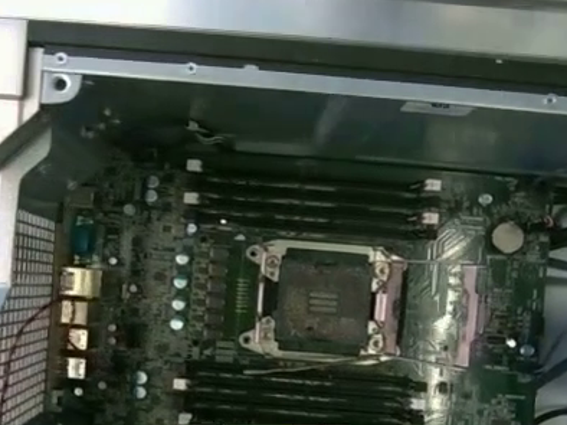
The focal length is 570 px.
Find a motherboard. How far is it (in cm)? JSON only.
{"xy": [246, 290], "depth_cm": 36.9}
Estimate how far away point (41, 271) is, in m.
0.314
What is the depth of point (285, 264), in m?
0.367
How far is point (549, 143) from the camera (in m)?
0.289
